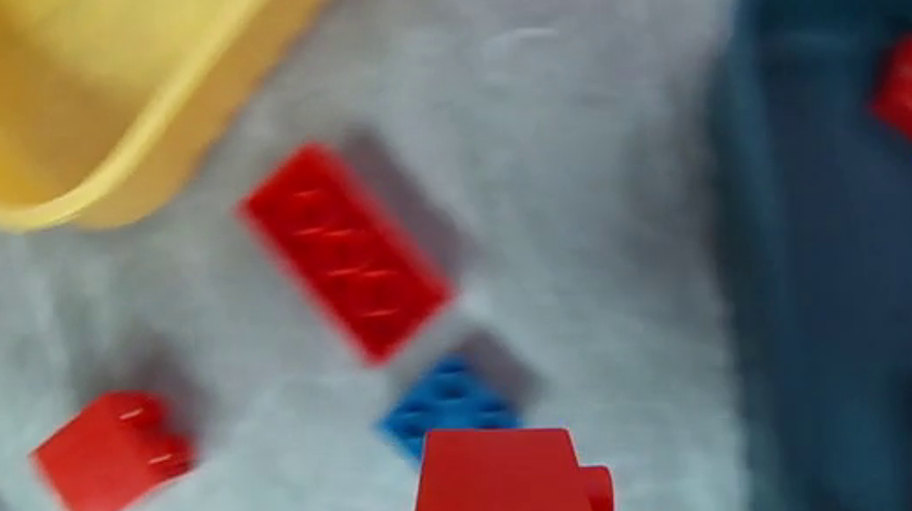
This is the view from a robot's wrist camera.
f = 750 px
What is the maximum extent of the red lego located at (310,213) in m? Round it.
Answer:
0.06
Exceeds 0.07 m in width: the red lego located at (310,213)? Return a boolean.
Answer:
False
Please report the distance between the lens and the red lego located at (310,213). In m, please. Round it.
Answer:
0.22
